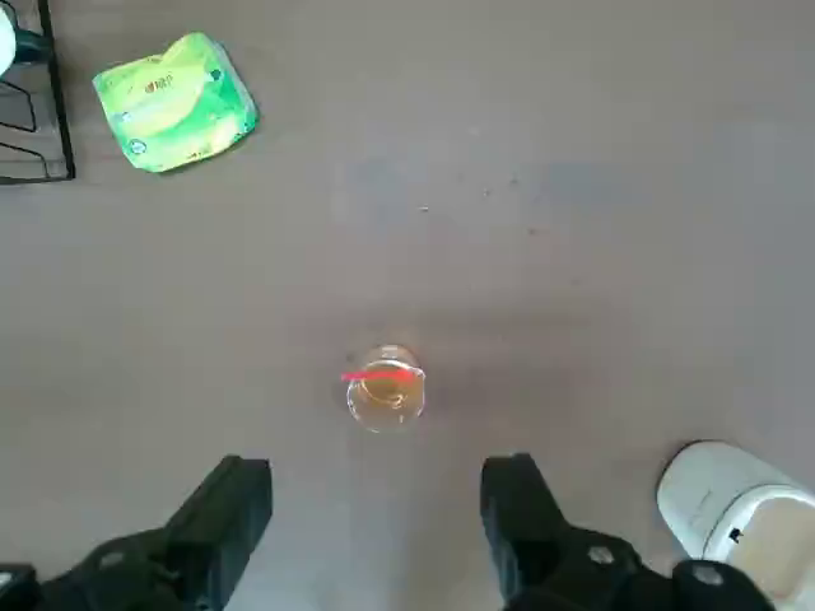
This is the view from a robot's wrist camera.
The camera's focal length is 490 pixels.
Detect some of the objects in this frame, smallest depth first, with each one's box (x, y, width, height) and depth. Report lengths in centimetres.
1. white plastic container: [657, 442, 158, 169], 49.4 cm
2. green tissue pack: [93, 33, 164, 139], 50.0 cm
3. red straw: [341, 369, 73, 13], 54.3 cm
4. black wire rack: [0, 0, 75, 185], 55.4 cm
5. clear glass cup: [348, 345, 77, 88], 55.5 cm

